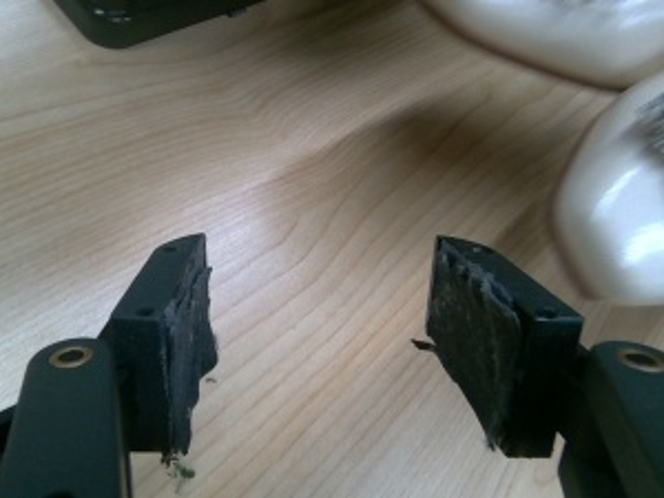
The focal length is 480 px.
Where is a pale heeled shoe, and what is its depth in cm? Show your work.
Location: (649, 200)
Endpoints: (647, 80), (647, 304)
Size in pixels = 304 - 80 = 224 px
True size ~ 5.8 cm
Distance from the camera = focal length * true size / size in pixels = 480 * 5.8 / 224 = 12.4 cm
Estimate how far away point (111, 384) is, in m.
0.065
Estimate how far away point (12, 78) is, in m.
0.166
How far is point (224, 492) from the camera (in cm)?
13.6
